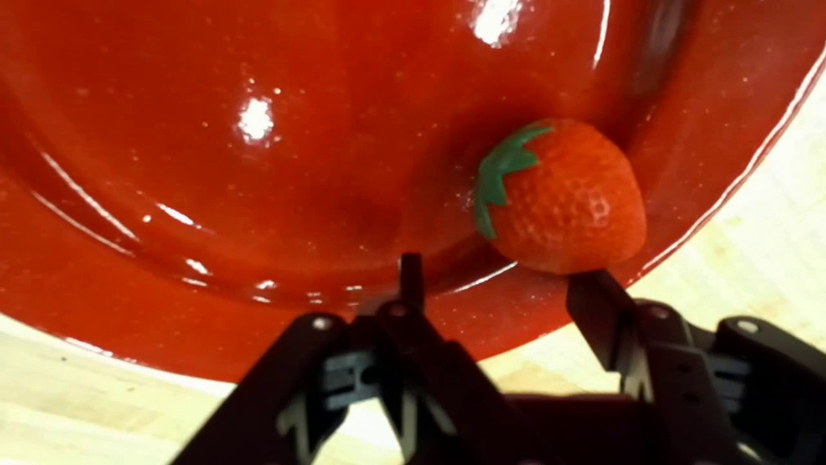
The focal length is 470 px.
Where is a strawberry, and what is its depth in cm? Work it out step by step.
Position in the image: (561, 200)
Edges: (474, 211), (636, 182)
Apparent size = sqrt((636 - 474)^2 + (211 - 182)^2) = 165 px
True size: about 4.6 cm
Distance = focal length * true size / apparent size = 470 * 4.6 / 165 = 13.1 cm
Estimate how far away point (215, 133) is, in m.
0.141
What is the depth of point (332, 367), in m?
0.109
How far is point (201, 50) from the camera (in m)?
0.126
